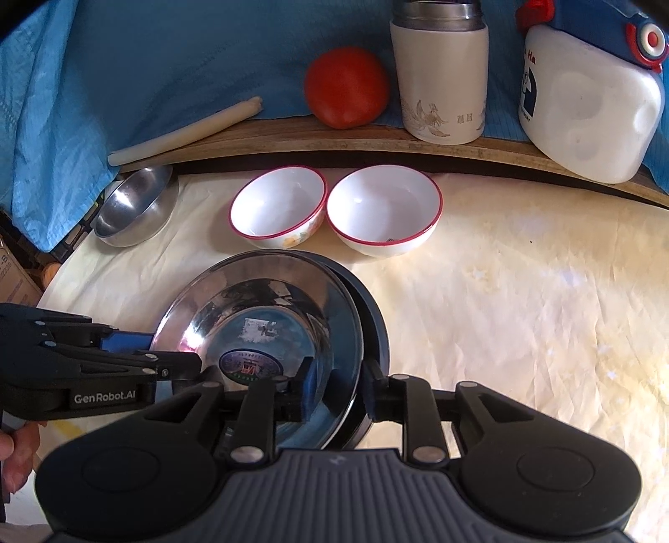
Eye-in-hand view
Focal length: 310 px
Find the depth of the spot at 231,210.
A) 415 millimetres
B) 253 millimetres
B)
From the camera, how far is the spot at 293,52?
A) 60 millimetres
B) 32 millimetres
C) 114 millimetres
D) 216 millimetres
D)
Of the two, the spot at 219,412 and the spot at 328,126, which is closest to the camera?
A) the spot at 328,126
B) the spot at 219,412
B)
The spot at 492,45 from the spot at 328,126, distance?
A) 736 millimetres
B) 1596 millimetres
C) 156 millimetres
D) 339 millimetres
C)
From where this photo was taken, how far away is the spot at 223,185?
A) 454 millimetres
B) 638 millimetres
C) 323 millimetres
C)
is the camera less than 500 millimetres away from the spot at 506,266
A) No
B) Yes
B)
